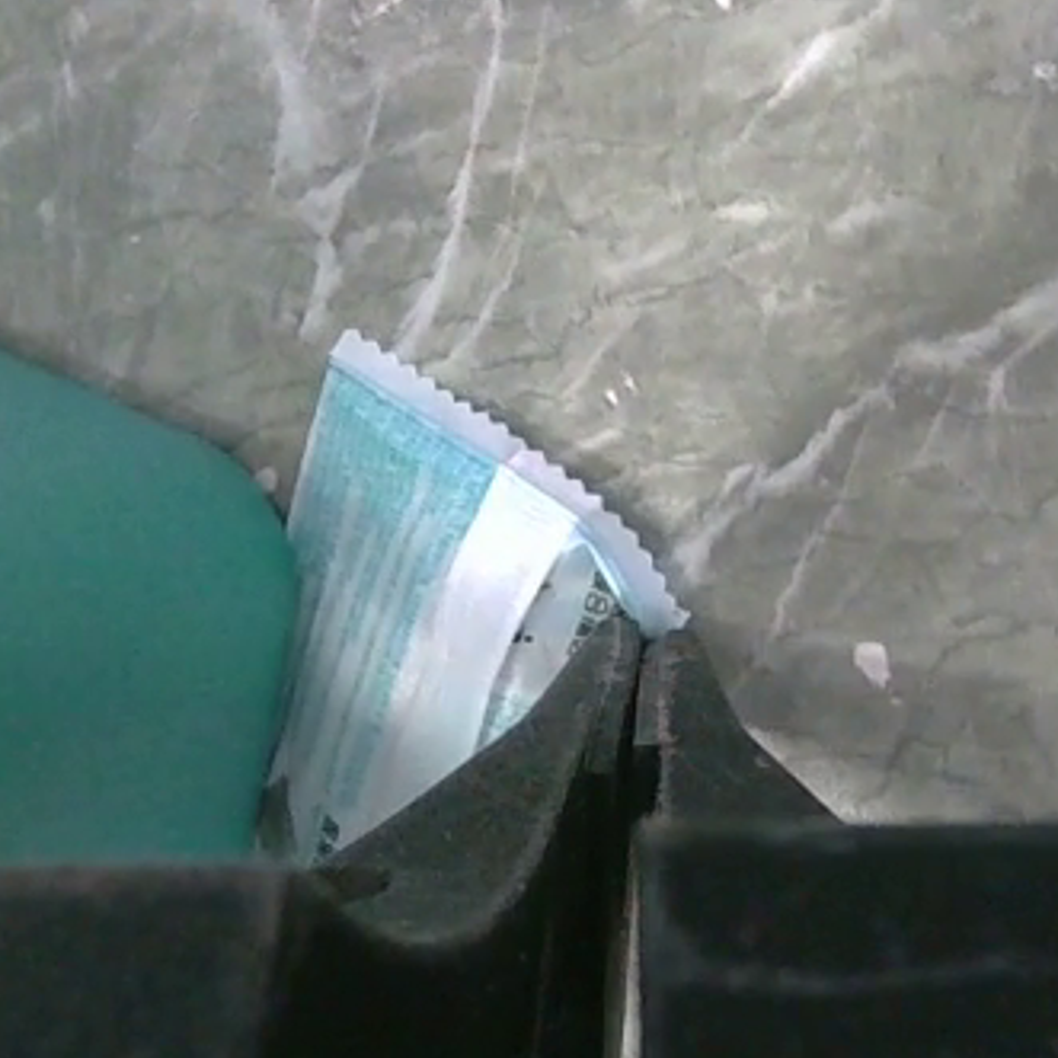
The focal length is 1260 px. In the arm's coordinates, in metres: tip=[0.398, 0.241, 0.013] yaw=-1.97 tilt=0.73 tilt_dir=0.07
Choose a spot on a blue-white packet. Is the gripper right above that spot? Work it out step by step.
Blue-white packet: at (461, 564)
Spot straight below the gripper: (676, 634)
Error right in the picture ≈ -0.026 m
Error up in the picture ≈ 0.007 m
Picture right, in the arm's axes = (cos(yaw), sin(yaw)) = (cos(-1.97), sin(-1.97)) = (-0.389, -0.921)
Picture up, in the arm's axes = (-sin(yaw), cos(yaw)) = (0.921, -0.389)
Move = error right × picture right + error up × picture up = -0.026 × (-0.389, -0.921) + 0.007 × (0.921, -0.389) = (0.017, 0.021) m
Goal = tip + move = (0.398, 0.241) + (0.017, 0.021) = (0.415, 0.262) m
Distance to move = √(0.017² + 0.021²) = 0.027 m
Lined up (within 0.02 m)? 0.027 ≥ 0.02, so no
